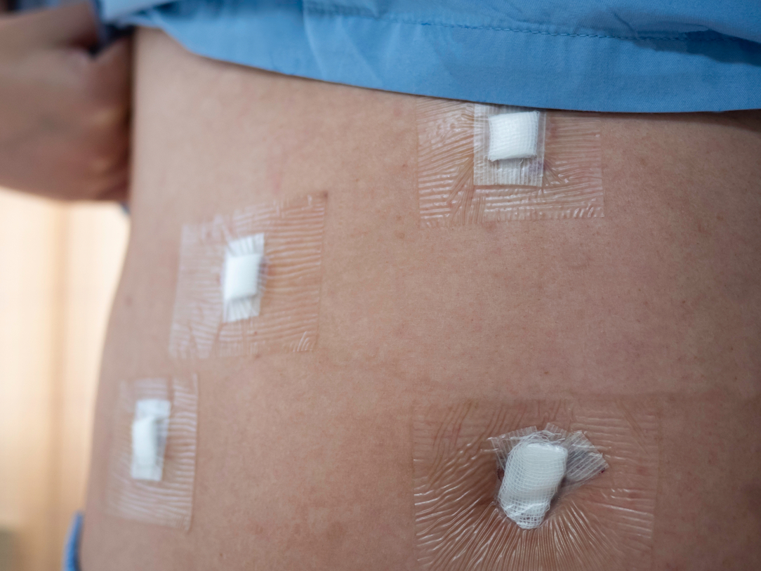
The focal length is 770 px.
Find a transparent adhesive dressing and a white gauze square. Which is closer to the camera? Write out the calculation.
Transparent adhesive dressing: at (250, 281), depth ~ 30.4 cm
White gauze square: at (531, 480), depth ~ 26.3 cm
Compare the depths: 26.3 < 30.4
Answer: white gauze square
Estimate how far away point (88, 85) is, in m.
0.40
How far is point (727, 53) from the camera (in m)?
0.27
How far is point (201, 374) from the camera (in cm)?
31.4
